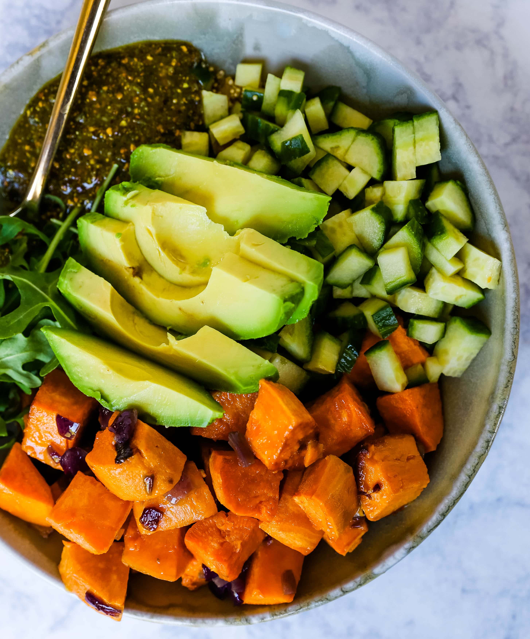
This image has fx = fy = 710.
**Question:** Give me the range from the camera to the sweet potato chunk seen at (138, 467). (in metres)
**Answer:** 0.263 meters

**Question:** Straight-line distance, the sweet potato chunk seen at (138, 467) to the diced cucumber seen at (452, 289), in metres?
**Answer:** 0.139 meters

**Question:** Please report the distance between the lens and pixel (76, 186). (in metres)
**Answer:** 0.310 meters

